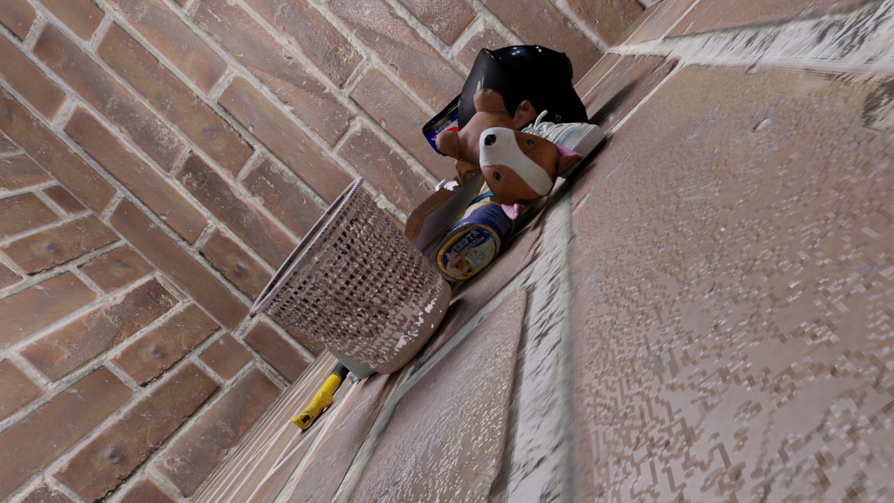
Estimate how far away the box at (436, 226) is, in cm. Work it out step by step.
Opposite edges: (479, 174), (432, 266)
Physical size ≈ 16.5 cm
Size in pixels = √((479 − 432)² + (266 − 174)²) = 103 px
Focal length ≈ 640 px
Distance from the camera = focal length × physical size ÷ size in pixels = 640 × 16.5 ÷ 103 = 102.5 cm
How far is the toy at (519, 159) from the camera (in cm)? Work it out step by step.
Opposite edges: (475, 93), (564, 173)
Physical size ≈ 15.9 cm
Size in pixels = √((564 − 475)² + (173 − 93)²) = 120 px
Distance from the camera = focal length × physical size ÷ size in pixels = 640 × 15.9 ÷ 120 = 84.8 cm
